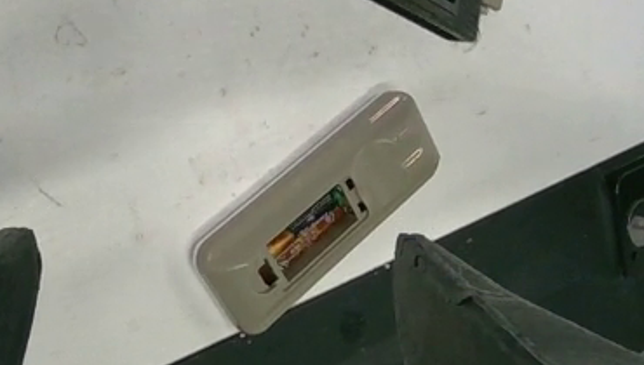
viewer distance to the surface at (521, 179) ... 0.441 m
the surface at (220, 146) vs the surface at (21, 204) closest ... the surface at (21, 204)
camera range to the surface at (40, 153) ... 0.281 m
the surface at (261, 214) range from camera ... 0.323 m
the surface at (329, 58) depth estimate ... 0.355 m
the surface at (272, 212) depth value ... 0.324 m
